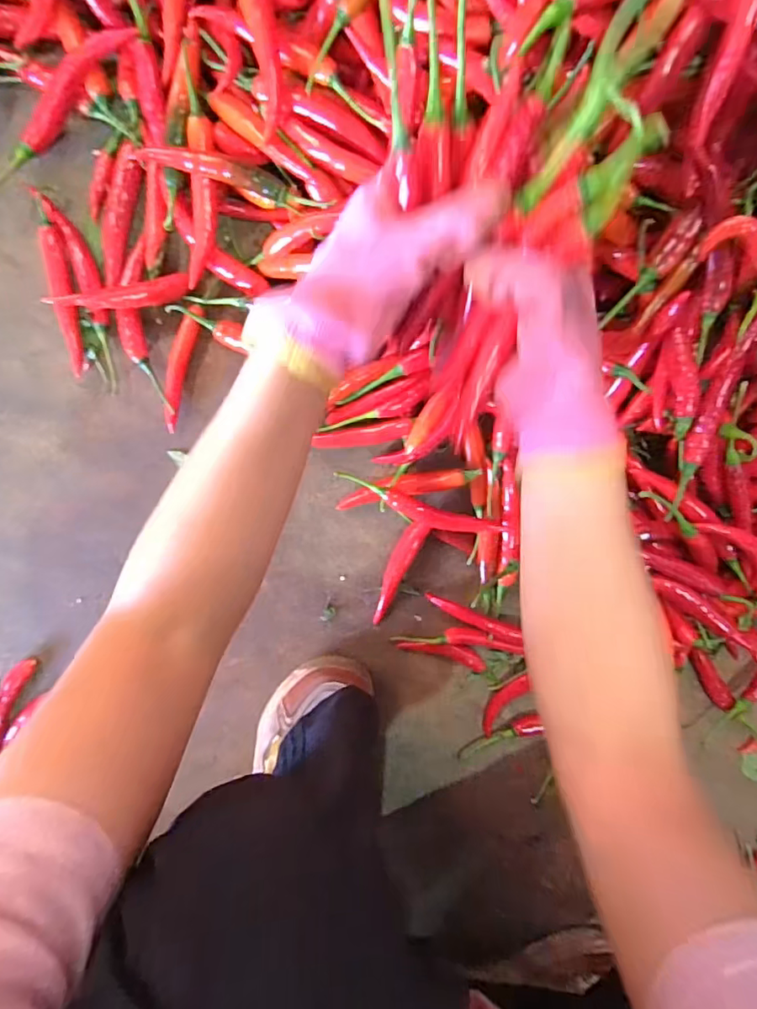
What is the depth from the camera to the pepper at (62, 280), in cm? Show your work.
Edges: (44, 205), (77, 378)
Actual size parallel to the image plane ≈ 14.9 cm
Size in pixels = sqrt((77 - 44)^2 + (378 - 205)^2) = 176 px
Focal length ≈ 530 px
Distance = focal length * actual size / size in pixels = 530 * 14.9 / 176 = 44.9 cm
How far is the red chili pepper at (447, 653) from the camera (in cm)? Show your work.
Edges: (399, 641), (486, 668)
Actual size parallel to the image plane ≈ 8.9 cm
Size in pixels = sqrt((486 - 399)^2 + (668 - 641)^2) = 91 px
Distance = focal length * actual size / size in pixels = 530 * 8.9 / 91 = 51.8 cm
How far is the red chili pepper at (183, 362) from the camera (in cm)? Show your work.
Edges: (199, 307), (168, 431)
Actual size parallel to the image plane ≈ 11.3 cm
Size in pixels = sqrt((199 - 168)^2 + (431 - 307)^2) = 128 px
Distance = focal length * actual size / size in pixels = 530 * 11.3 / 128 = 46.8 cm
